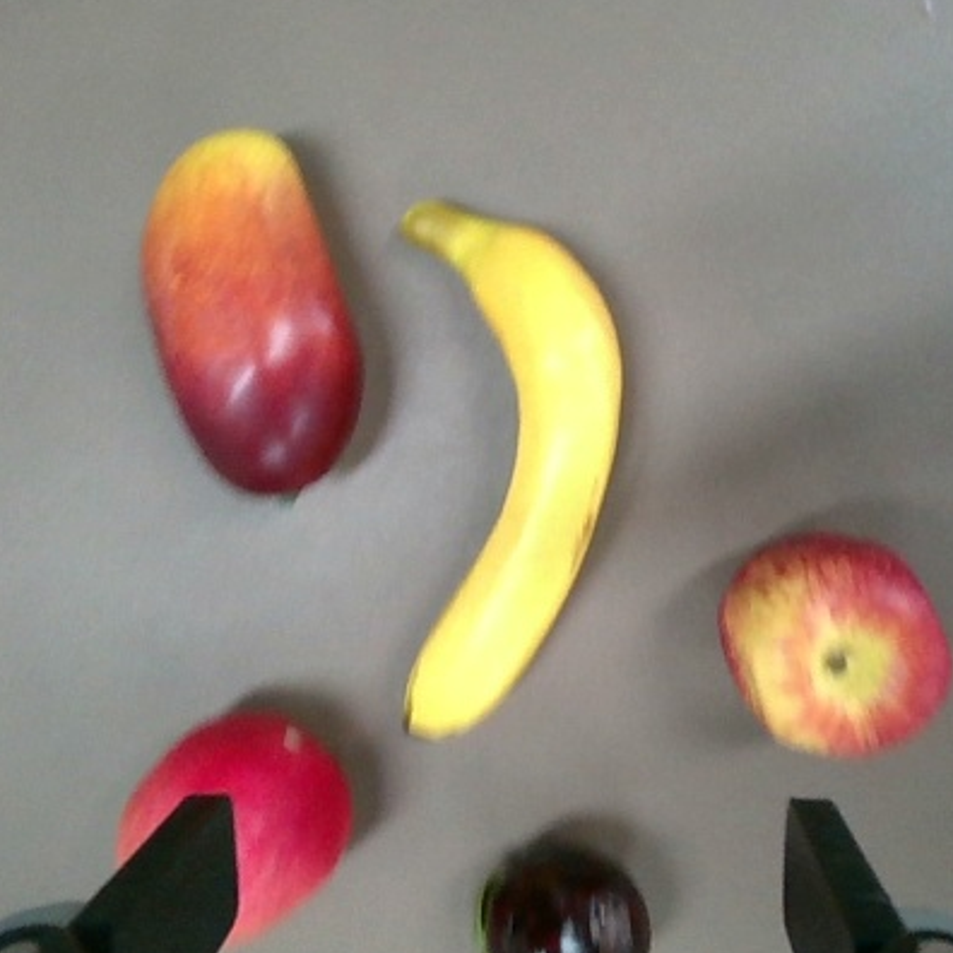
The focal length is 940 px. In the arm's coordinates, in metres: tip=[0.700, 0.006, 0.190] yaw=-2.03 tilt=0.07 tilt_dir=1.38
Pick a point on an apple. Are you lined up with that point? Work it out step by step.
Apple: at (836, 646)
Where the gripper would land: (576, 604)
Gap right in the image ≈ 0.084 m
Gap up in the image ≈ 0.000 m
Image right, in the arm's axes = (cos(yaw), sin(yaw)) = (cos(-2.03), sin(-2.03)) = (-0.443, -0.896)
Image up, in the arm's axes = (-sin(yaw), cos(yaw)) = (0.896, -0.443)
Move = gap right · image right + gap up · image up = 0.084 · (-0.443, -0.896) + 0.000 · (0.896, -0.443) = (-0.037, -0.075) m
Goal = tip + move = (0.700, 0.006) + (-0.037, -0.075) = (0.663, -0.069) m
Length of the move = √((-0.037)² + (-0.075)²) = 0.084 m
Lined up (within 0.02 m)? 0.084 ≥ 0.02, so no
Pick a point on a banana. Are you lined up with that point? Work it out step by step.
Banana: at (542, 304)
Where the gripper would land: (576, 604)
Gap right in the image ≈ -0.007 m
Gap up in the image ≈ 0.109 m
Image right, in the arm's axes = (cos(yaw), sin(yaw)) = (cos(-2.03), sin(-2.03)) = (-0.443, -0.896)
Image up, in the arm's axes = (-sin(yaw), cos(yaw)) = (0.896, -0.443)
Move = gap right · image right + gap up · image up = -0.007 · (-0.443, -0.896) + 0.109 · (0.896, -0.443) = (0.101, -0.042) m
Goal = tip + move = (0.700, 0.006) + (0.101, -0.042) = (0.801, -0.036) m
Length of the move = √(0.101² + (-0.042)²) = 0.109 m
Lined up (within 0.02 m)? 0.109 ≥ 0.02, so no
